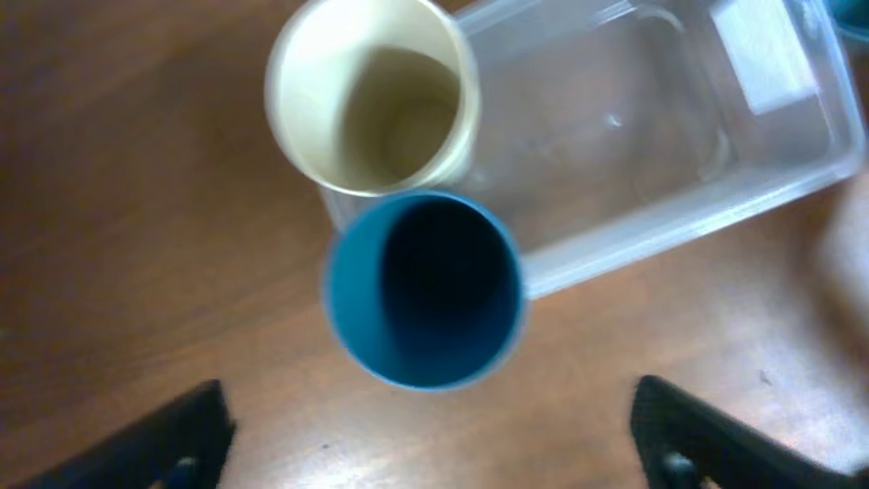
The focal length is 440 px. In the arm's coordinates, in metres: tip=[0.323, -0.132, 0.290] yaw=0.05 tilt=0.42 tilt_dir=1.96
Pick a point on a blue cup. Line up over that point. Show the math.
Blue cup: pixel (424, 276)
Spot straight below the gripper: (483, 267)
Error right in the image ≈ -0.047 m
Error up in the image ≈ -0.008 m
Image right, in the arm's axes = (cos(yaw), sin(yaw)) = (cos(0.05), sin(0.05)) = (0.999, 0.050)
Image up, in the arm's axes = (-sin(yaw), cos(yaw)) = (-0.050, 0.999)
Move = error right · image right + error up · image up = -0.047 · (0.999, 0.050) + (-0.008) · (-0.050, 0.999) = (-0.047, -0.010) m
Goal = tip + move = (0.323, -0.132) + (-0.047, -0.010) = (0.276, -0.142) m
Length of the move = √((-0.047)² + (-0.010)²) = 0.048 m
Lined up before moving (within 0.02 m)? 0.048 ≥ 0.02, so no
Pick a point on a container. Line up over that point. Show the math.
Container: pixel (671, 121)
Spot straight below the gripper: (483, 267)
Error right in the image ≈ 0.151 m
Error up in the image ≈ 0.121 m
Image right, in the arm's axes = (cos(yaw), sin(yaw)) = (cos(0.05), sin(0.05)) = (0.999, 0.050)
Image up, in the arm's axes = (-sin(yaw), cos(yaw)) = (-0.050, 0.999)
Move = error right · image right + error up · image up = 0.151 · (0.999, 0.050) + 0.121 · (-0.050, 0.999) = (0.145, 0.128) m
Goal = tip + move = (0.323, -0.132) + (0.145, 0.128) = (0.468, -0.004) m
Length of the move = √(0.145² + 0.128²) = 0.193 m
Lined up before moving (within 0.02 m)? 0.193 ≥ 0.02, so no
